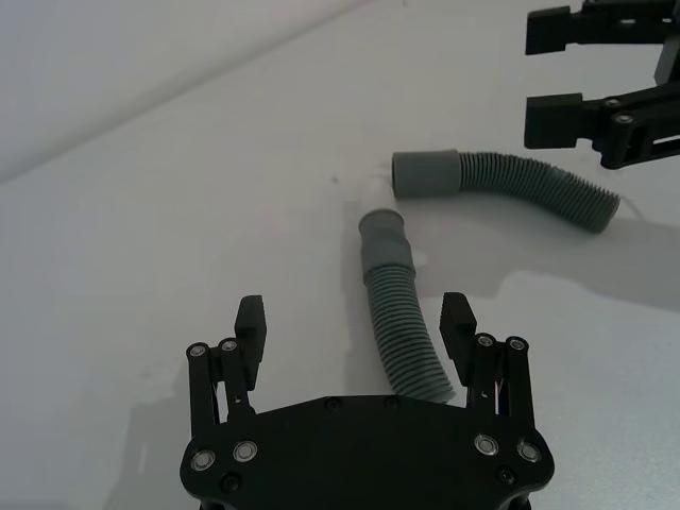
1. Checking: how far is the surface at (618, 492) from the surface at (602, 238) in inches? Leave out the unit.
5.8
2. Is the gap between the camera and the surface at (217, 103) smaller than 5 in? Write 1 for yes and 0 for no.
0
3. If I'm looking through this camera, how far away is the surface at (355, 101) in inches? Leave out the unit.
12.9
4. Which is nearer to us in this shot, the surface at (602, 238) or the surface at (197, 368)?
surface at (197, 368)
5. Depth to the surface at (618, 492), please. Measure in inches. Leave out the unit.
6.5
6. camera distance: the surface at (192, 130) less than the surface at (49, 479)? Write 1 for yes and 0 for no.
0
7. Measure the straight-line distance from the surface at (49, 479) to the surface at (217, 103). Measure in inches. Leave out the unit.
9.8
